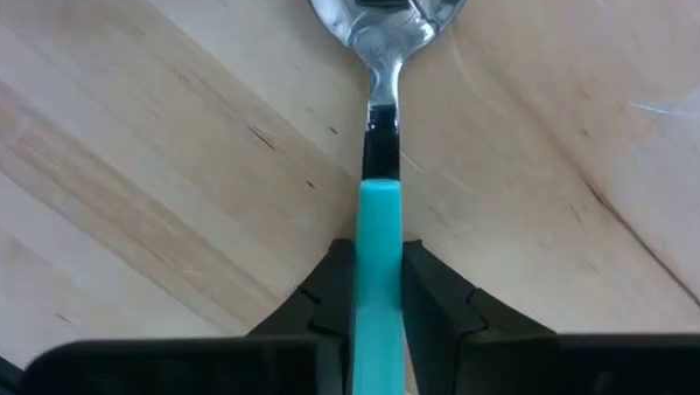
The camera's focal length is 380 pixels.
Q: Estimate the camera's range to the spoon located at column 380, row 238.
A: 9.2 cm
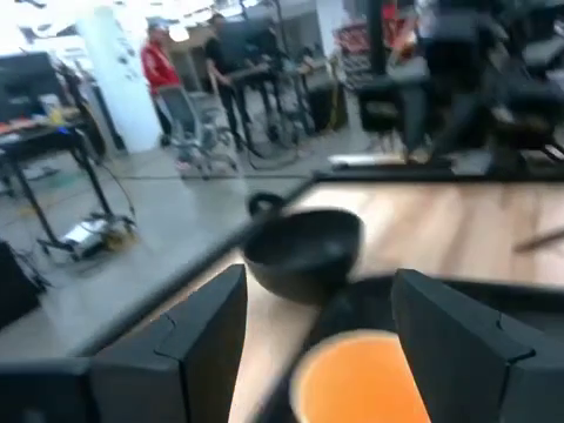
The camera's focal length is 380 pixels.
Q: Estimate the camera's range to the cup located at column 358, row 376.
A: 26.8 cm
